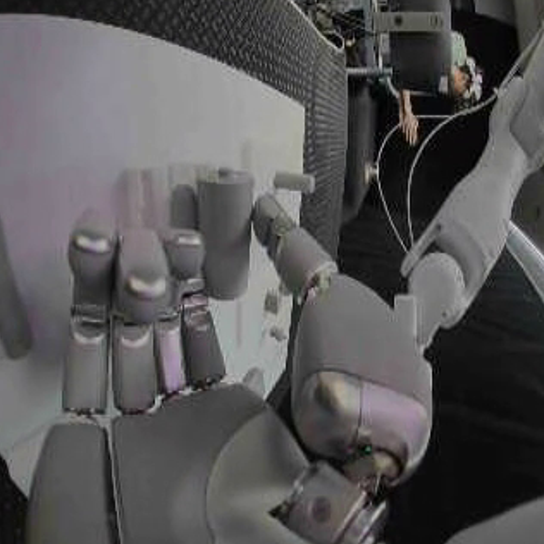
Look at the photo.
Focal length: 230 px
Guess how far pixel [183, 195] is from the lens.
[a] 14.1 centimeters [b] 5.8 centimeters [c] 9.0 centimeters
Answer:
[a]
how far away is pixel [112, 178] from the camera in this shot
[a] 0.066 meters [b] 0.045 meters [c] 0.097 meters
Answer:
[c]
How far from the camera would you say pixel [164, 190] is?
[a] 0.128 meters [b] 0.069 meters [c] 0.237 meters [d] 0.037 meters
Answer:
[a]
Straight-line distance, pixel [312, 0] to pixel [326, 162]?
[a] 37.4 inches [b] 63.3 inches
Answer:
[a]
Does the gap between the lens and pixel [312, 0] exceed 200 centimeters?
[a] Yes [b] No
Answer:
[b]
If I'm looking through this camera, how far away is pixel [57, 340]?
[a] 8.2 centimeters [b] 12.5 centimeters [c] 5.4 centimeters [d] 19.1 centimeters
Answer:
[a]
